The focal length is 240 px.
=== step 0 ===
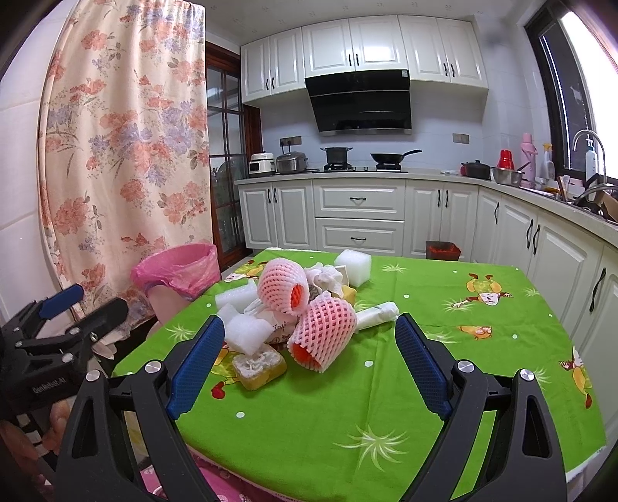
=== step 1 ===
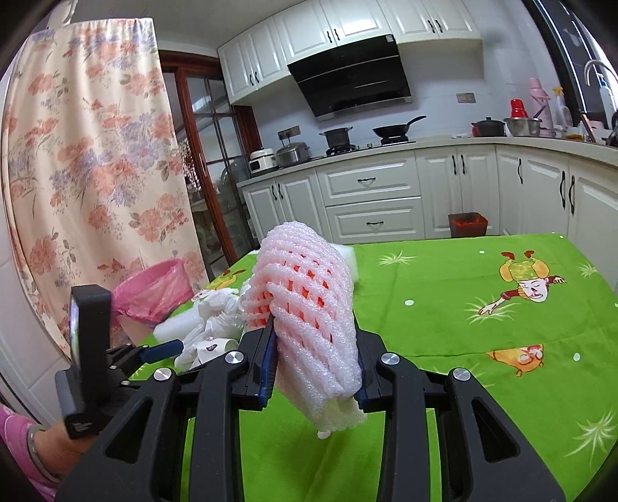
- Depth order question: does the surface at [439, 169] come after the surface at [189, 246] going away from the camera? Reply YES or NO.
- YES
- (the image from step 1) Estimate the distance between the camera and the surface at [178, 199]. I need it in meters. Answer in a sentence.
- The z-distance from the camera to the surface at [178, 199] is 0.76 m.
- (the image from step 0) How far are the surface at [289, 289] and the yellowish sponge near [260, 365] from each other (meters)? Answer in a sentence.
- The straight-line distance between the surface at [289, 289] and the yellowish sponge near [260, 365] is 0.11 m.
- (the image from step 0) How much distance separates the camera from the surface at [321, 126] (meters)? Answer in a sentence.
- The surface at [321, 126] lies at roughly 2.08 m from the camera.
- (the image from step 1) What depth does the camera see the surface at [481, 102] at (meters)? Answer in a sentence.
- The distance from the camera to the surface at [481, 102] is 1.31 m.
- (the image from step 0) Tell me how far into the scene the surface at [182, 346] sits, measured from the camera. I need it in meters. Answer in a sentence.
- Measured from the camera, the surface at [182, 346] is 0.09 m away.
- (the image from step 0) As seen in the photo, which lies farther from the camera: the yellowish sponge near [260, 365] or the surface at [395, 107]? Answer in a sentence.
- As for the yellowish sponge near [260, 365] and the surface at [395, 107], the farther away is the surface at [395, 107].
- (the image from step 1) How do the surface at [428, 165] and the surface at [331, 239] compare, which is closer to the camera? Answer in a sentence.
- Out of the surface at [428, 165] and the surface at [331, 239], closest to the camera is the surface at [428, 165].
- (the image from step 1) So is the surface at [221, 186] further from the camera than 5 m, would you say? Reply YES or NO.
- NO
